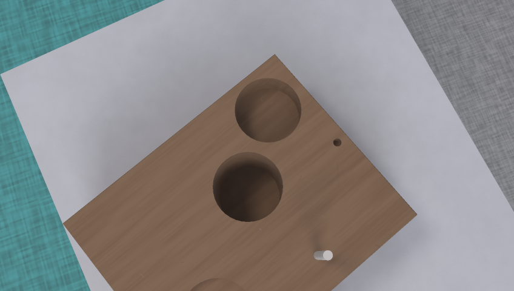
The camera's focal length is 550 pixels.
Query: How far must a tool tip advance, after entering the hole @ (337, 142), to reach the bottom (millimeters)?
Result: 7 mm
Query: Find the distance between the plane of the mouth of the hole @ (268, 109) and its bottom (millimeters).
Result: 24 mm
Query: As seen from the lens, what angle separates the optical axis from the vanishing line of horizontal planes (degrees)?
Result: 79°
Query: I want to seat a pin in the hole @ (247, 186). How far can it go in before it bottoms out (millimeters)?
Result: 62 mm
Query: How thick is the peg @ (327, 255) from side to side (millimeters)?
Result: 5 mm
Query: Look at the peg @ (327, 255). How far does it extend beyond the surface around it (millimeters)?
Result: 53 mm
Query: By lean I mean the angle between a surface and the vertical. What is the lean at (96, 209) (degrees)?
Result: 90°
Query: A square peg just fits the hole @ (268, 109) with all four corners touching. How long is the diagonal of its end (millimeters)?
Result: 45 mm
